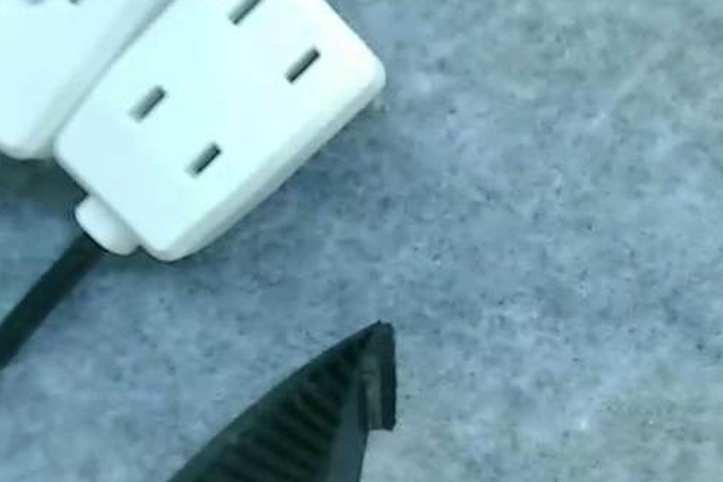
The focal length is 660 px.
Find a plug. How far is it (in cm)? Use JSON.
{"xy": [249, 72], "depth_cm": 10.0}
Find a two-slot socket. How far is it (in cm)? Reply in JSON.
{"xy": [241, 12], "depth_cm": 10.0}
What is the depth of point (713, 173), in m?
0.120
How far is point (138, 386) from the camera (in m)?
0.123
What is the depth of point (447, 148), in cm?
11.9
